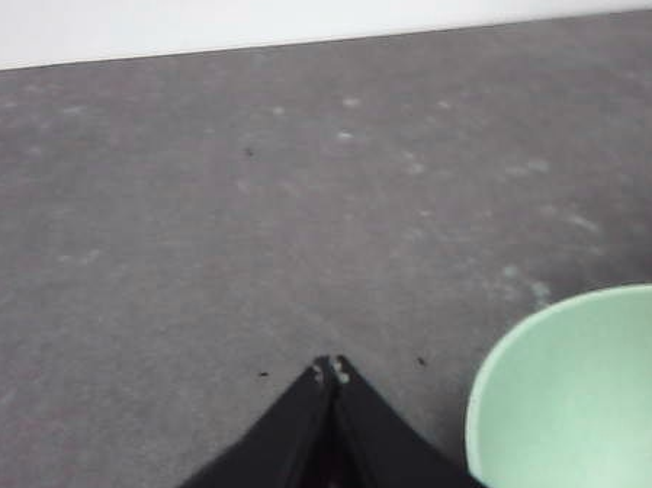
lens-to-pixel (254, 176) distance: 485mm
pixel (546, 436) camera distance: 222mm
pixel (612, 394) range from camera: 232mm
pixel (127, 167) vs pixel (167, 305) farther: Pixel (127, 167)
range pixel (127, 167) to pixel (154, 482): 305mm
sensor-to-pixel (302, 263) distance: 385mm
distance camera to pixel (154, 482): 262mm
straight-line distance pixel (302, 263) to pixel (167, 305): 80mm
